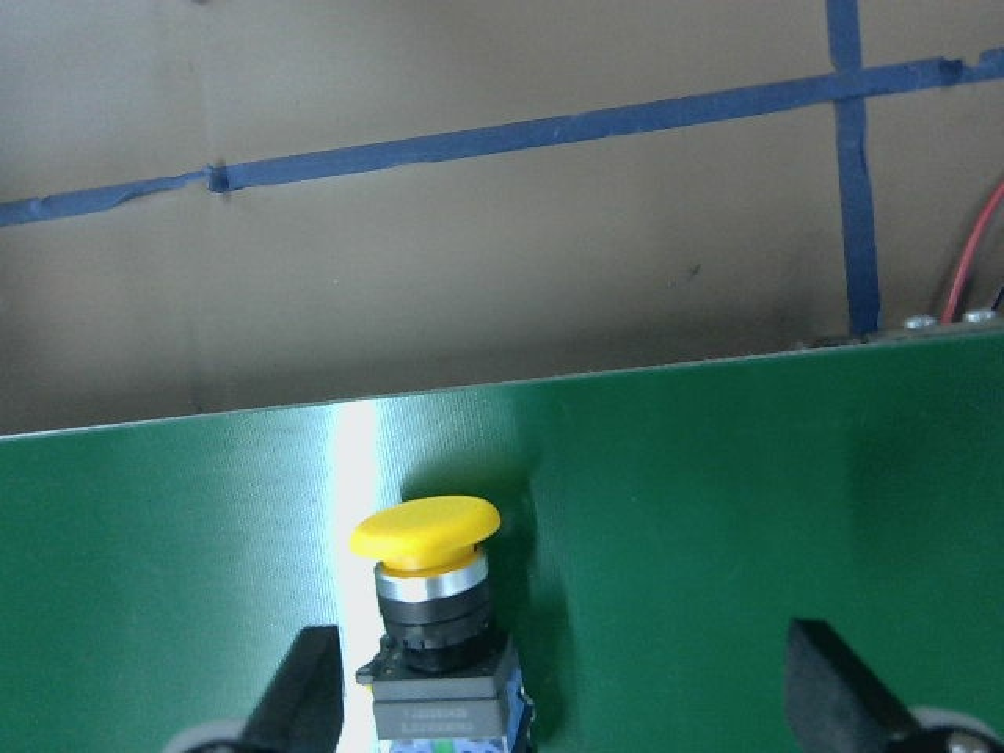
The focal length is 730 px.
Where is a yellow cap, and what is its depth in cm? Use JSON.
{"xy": [427, 537], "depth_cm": 18.1}
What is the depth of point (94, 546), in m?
0.228
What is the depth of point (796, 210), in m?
0.252
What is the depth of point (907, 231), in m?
0.245
